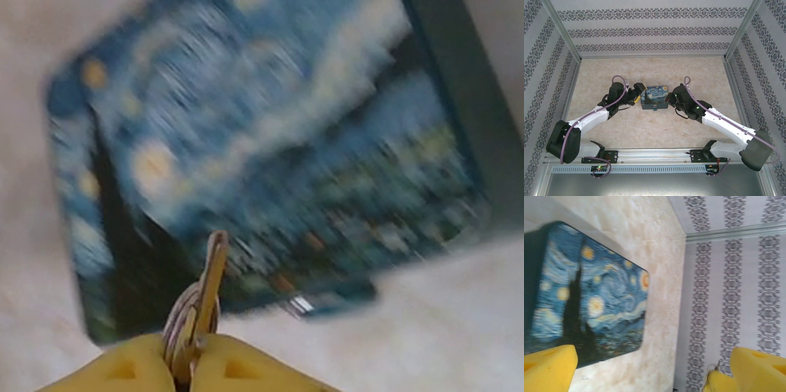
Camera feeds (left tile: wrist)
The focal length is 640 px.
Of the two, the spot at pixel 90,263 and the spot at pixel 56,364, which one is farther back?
The spot at pixel 56,364.
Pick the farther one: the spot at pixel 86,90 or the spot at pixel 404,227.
The spot at pixel 86,90.
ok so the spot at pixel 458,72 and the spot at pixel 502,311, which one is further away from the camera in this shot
The spot at pixel 502,311.
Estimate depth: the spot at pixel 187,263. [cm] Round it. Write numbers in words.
Twenty-four centimetres.
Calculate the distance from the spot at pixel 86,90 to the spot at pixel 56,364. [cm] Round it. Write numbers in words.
Twenty-one centimetres.
